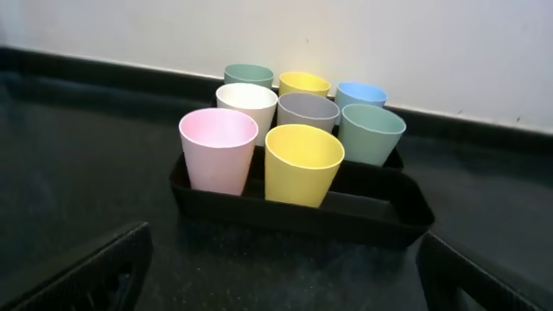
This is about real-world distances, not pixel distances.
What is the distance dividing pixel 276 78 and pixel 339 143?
30.2cm

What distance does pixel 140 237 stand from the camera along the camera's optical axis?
9.0 centimetres

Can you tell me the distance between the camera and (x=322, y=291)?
245 millimetres

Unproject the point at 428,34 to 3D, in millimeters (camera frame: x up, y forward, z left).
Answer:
(220, 504, -284)

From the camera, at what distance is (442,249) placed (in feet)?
0.27

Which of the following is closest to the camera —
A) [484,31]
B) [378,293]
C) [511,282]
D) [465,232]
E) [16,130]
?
[511,282]

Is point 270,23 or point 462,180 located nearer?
point 462,180

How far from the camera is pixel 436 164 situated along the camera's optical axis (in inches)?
18.14

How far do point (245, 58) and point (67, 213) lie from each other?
15.64 inches

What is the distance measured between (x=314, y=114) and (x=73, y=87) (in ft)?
1.52

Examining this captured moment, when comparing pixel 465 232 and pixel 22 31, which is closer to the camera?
pixel 465 232

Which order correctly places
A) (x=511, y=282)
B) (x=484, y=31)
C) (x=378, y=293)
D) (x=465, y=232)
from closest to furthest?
(x=511, y=282) < (x=378, y=293) < (x=465, y=232) < (x=484, y=31)

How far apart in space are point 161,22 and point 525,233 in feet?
2.13

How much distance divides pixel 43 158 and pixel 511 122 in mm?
822

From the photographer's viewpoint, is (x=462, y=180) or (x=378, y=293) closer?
(x=378, y=293)

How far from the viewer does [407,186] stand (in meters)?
0.34

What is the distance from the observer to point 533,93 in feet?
1.79

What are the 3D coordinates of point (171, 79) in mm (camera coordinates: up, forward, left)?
(152, 549, 197)

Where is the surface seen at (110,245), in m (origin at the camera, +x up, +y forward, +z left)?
(-0.025, 0.078, 0.045)

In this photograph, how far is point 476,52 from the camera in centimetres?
51.4

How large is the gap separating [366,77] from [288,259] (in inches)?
16.44

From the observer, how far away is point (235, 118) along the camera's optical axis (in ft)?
1.09

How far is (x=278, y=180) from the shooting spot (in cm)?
27.7
